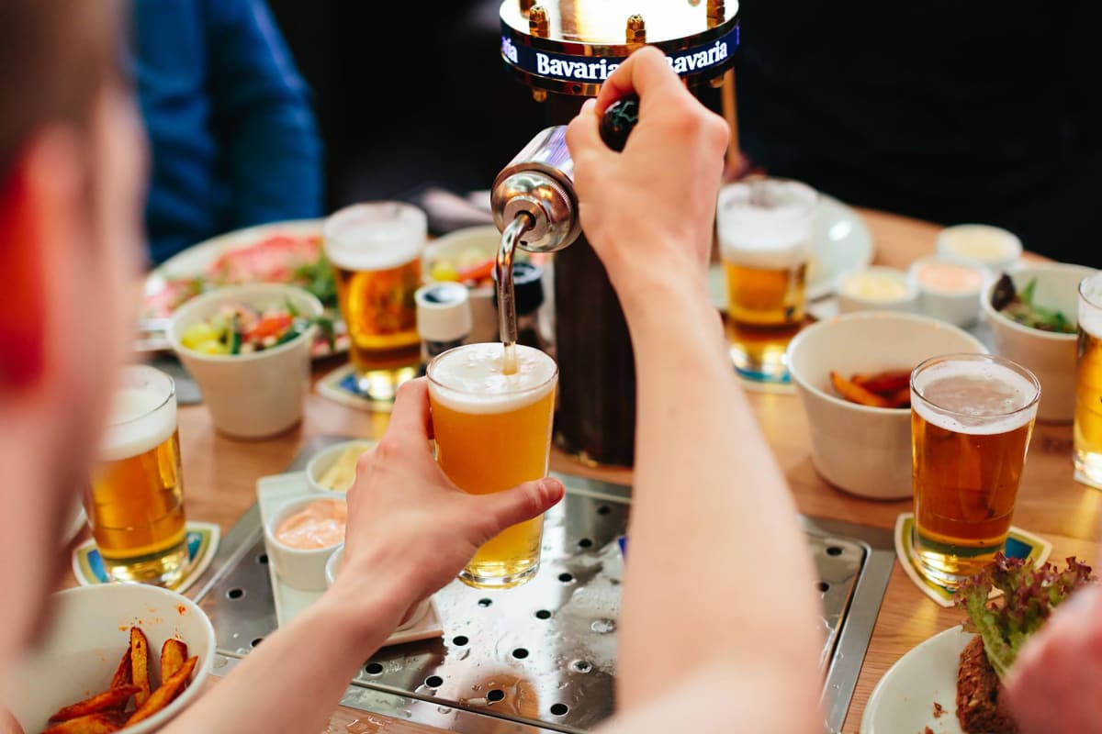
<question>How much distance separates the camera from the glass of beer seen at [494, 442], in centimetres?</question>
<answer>~96.5 centimetres</answer>
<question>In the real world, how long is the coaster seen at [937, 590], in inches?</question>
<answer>~3.8 inches</answer>
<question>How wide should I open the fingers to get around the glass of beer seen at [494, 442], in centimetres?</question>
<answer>~6.3 centimetres</answer>
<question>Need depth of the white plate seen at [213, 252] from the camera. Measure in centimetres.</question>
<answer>~147.6 centimetres</answer>
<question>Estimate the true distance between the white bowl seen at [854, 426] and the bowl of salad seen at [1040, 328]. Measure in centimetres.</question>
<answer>~17.8 centimetres</answer>
